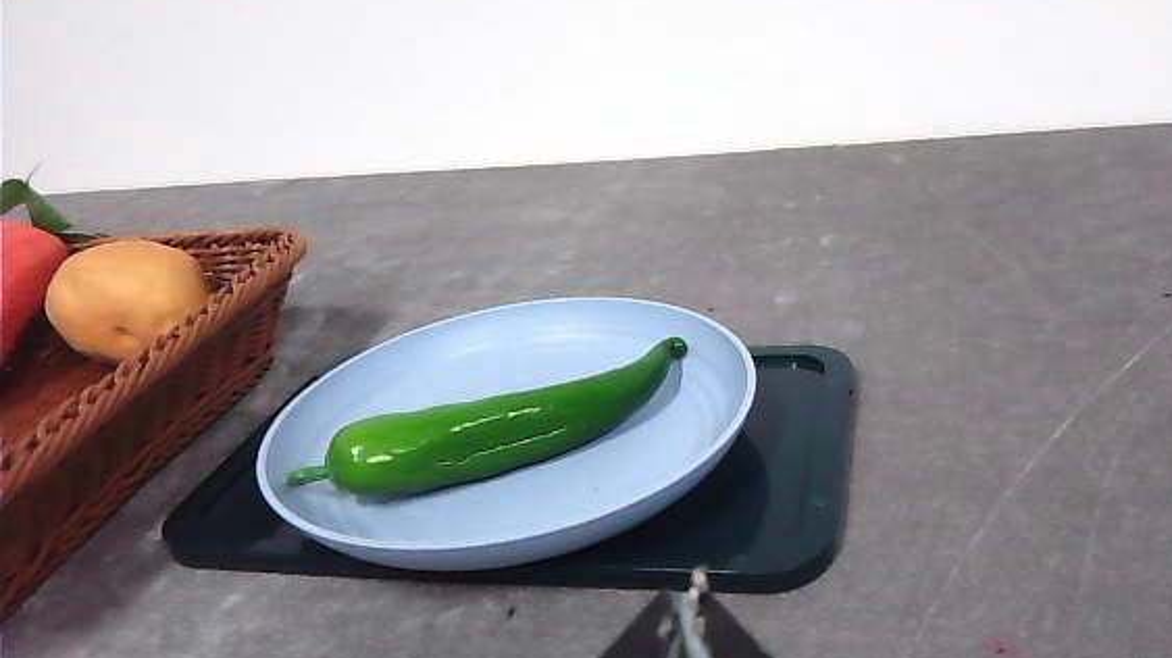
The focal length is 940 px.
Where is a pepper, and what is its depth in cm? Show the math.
Pixel: (490, 432)
Opposite edges: (291, 484), (655, 388)
Size in pixels = √((655 − 291)² + (484 − 388)²) = 376 px
True size ≈ 15.0 cm
Depth = focal length × true size / size in pixels = 940 × 15.0 / 376 = 37.5 cm
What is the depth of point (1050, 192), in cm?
58.1
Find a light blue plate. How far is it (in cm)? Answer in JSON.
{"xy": [690, 427], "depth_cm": 39.0}
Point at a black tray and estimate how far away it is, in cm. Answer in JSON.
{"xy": [802, 479], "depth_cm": 35.7}
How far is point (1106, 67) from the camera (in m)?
0.655
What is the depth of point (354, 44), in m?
0.753
